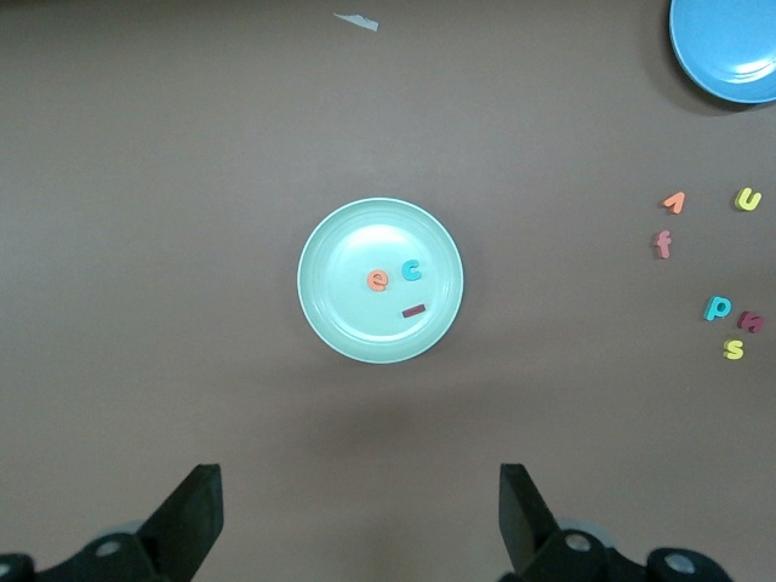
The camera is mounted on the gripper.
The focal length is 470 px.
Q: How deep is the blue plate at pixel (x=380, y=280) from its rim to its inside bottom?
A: 1.8 centimetres.
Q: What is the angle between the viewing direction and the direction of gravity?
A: 5 degrees.
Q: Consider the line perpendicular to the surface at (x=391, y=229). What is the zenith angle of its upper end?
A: 6 degrees.
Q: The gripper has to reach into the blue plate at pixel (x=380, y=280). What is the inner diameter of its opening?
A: 18.5 centimetres.
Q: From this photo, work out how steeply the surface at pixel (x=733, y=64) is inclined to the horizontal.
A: 1 degree.
